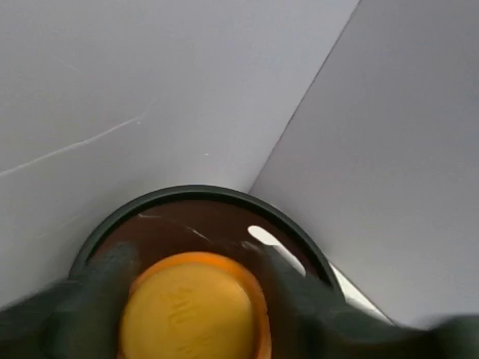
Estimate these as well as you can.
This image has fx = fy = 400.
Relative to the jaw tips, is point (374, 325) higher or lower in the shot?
lower
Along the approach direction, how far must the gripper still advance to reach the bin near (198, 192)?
around 4.9 in
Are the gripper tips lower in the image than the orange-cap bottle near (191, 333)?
no
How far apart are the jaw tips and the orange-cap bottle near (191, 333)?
around 2.1 in
